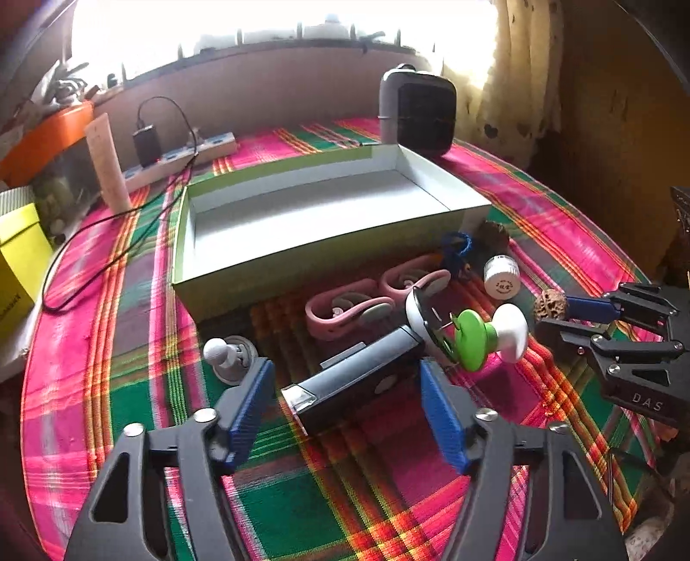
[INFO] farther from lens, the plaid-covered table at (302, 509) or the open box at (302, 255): The open box
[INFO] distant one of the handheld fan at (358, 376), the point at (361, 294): The point at (361, 294)
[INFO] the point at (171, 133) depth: 41.6 centimetres
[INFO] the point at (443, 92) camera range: 27.1 centimetres
